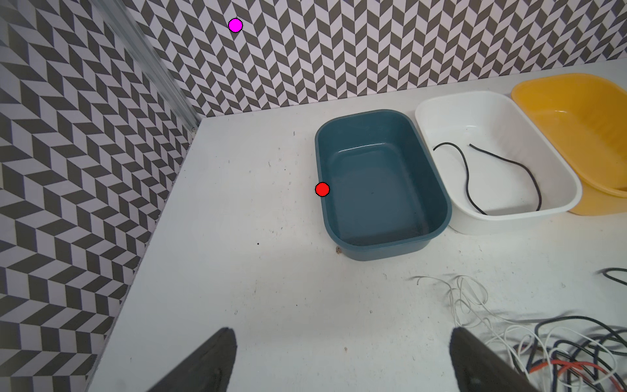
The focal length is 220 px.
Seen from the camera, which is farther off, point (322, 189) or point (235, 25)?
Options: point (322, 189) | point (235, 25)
point (235, 25)
